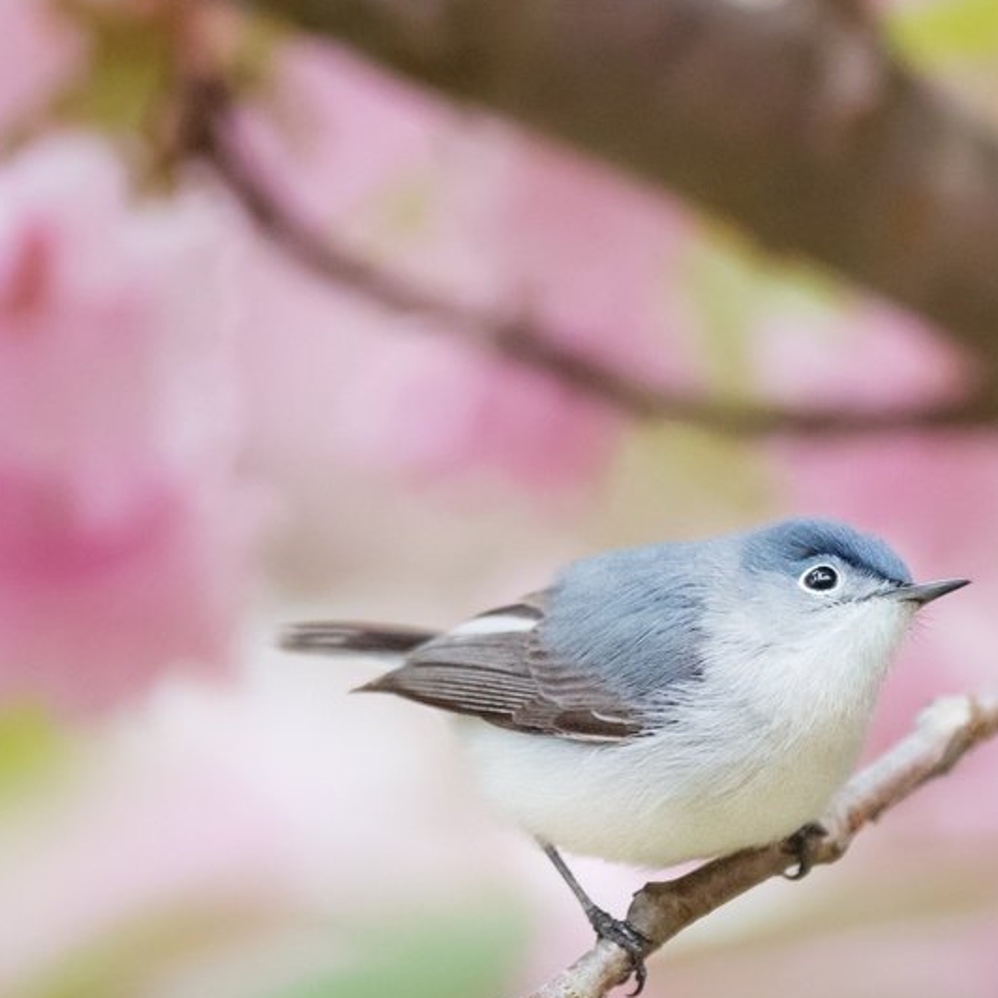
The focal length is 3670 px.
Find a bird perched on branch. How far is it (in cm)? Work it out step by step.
Position in the image: (666, 693)
Endpoints: (287, 644), (963, 580)
Size in pixels = √((963 - 287)² + (644 - 580)²) = 679 px
Physical size ≈ 9.0 cm
Depth = focal length × physical size / size in pixels = 3670 × 9.0 / 679 = 48.6 cm
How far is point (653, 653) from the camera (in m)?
0.498
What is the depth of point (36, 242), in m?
0.611
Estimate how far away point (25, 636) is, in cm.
65.4
